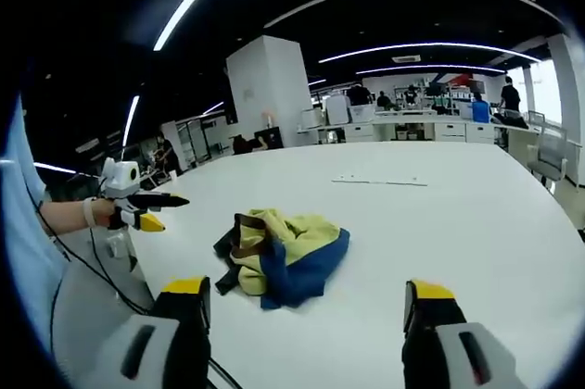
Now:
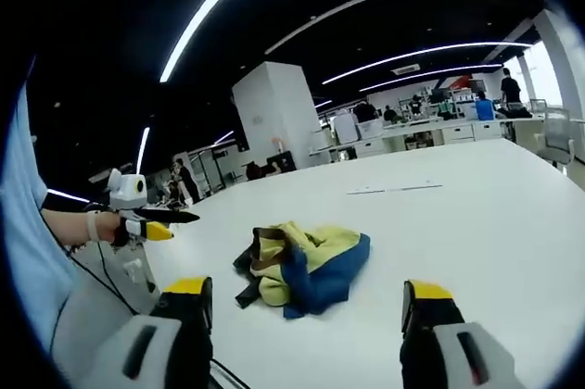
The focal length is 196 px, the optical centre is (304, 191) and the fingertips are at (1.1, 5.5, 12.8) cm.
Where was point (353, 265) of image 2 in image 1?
[331, 259]
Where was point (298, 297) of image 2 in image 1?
[275, 289]
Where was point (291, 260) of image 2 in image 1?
[271, 252]
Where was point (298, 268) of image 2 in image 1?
[276, 261]
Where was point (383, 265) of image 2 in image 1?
[360, 262]
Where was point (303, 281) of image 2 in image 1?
[281, 273]
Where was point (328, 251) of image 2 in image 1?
[307, 244]
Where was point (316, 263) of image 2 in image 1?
[295, 256]
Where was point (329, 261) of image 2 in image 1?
[308, 255]
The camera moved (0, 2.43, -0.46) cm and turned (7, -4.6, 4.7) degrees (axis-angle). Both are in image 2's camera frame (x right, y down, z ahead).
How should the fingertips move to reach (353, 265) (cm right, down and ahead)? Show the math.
Same point in image 1: (331, 259)
Lens distortion: small
Without the rotation = (331, 259) rotated by (-7, 4.6, -4.7) degrees = (356, 285)
Parallax in y = 285 - 265 = 20 px
Pixels from centre = 285 - 191 = 94 px
Depth = (focal length * move down - pixels from centre * move ahead) / parallax = (196 * 2.43 - 94 * (-0.46)) / 20 = (476.28 - (-43.24)) / 20 = 519.52 / 20 = 26.0 cm
Right of the camera ~ 6.9 cm
Down from the camera ~ 10.6 cm
From the fingertips = (right, down, depth) - fingertips = (6.9, 10.6, 26.0) - (1.1, 5.5, 12.8) = (5.8, 5.1, 13.2) cm
Between the fingers? no
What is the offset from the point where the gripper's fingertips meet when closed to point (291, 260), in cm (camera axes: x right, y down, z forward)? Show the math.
Same point in image 1: (271, 252)
Lens distortion: small
Without the rotation = (271, 252) rotated by (-7, 4.6, -4.7) degrees = (292, 281)
Parallax in y = 281 - 260 = 21 px
Pixels from centre = 281 - 191 = 90 px
Depth = (focal length * move down - pixels from centre * move ahead) / parallax = (196 * 2.43 - 90 * (-0.46)) / 21 = (476.28 - (-41.4)) / 21 = 517.68 / 21 = 24.7 cm
Right of the camera ~ -1.7 cm
Down from the camera ~ 9.2 cm
From the fingertips = (right, down, depth) - fingertips = (-1.7, 9.2, 24.7) - (1.1, 5.5, 12.8) = (-2.8, 3.7, 11.9) cm
Between the fingers? no
